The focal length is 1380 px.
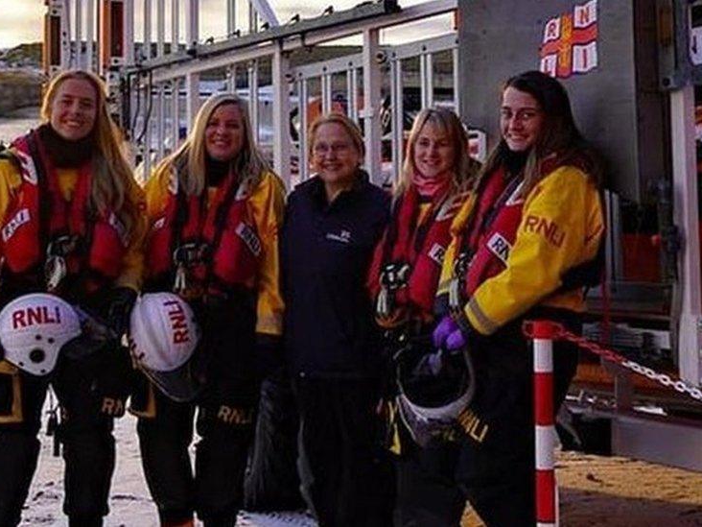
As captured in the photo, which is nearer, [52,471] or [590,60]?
[590,60]

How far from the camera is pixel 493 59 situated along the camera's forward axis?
4281mm

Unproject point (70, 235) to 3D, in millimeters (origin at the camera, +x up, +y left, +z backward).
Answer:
(86, 865, -4223)

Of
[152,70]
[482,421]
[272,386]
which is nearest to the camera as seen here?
[482,421]

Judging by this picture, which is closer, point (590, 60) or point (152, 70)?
point (590, 60)

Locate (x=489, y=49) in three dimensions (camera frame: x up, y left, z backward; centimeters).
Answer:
(66, -43, -428)

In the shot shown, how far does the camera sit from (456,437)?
3.73 m

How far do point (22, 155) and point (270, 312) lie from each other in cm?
92

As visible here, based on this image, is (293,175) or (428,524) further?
(293,175)

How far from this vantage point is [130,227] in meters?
4.36

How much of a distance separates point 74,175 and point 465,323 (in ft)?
4.79

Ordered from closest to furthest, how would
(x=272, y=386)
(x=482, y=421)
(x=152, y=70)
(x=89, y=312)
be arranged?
(x=482, y=421) → (x=89, y=312) → (x=272, y=386) → (x=152, y=70)

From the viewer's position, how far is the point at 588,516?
5.55m

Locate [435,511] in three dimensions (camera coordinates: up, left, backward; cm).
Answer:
(-70, -24, -390)

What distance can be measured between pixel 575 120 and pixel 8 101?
73.6m

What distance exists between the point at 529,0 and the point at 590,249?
97cm

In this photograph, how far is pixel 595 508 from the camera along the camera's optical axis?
5.71m

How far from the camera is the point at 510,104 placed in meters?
3.68

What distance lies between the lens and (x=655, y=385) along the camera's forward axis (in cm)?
425

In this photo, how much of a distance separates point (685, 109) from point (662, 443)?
98 centimetres

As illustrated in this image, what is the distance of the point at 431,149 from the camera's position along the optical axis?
4.05m

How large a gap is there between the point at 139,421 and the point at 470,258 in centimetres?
145

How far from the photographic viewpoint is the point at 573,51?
12.7 ft
